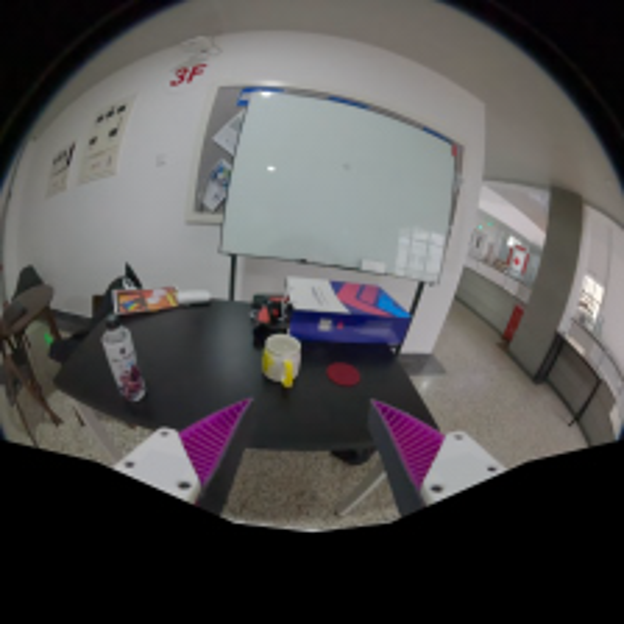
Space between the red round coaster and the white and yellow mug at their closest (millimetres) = 94 mm
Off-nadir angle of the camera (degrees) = 66 degrees
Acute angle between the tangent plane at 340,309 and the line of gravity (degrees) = 86 degrees
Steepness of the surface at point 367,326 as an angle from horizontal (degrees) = 89 degrees
